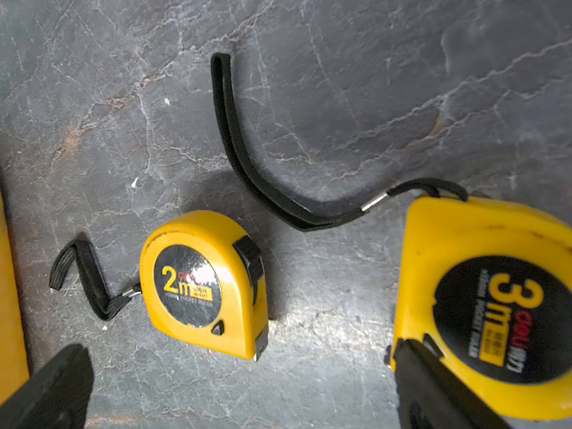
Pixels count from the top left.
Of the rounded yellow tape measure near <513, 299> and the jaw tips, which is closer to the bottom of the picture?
The jaw tips
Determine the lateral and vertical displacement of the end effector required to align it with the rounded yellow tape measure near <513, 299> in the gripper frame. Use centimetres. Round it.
Right by 8 centimetres / up by 2 centimetres
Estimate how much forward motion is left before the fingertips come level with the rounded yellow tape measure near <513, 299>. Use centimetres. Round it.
1 centimetre
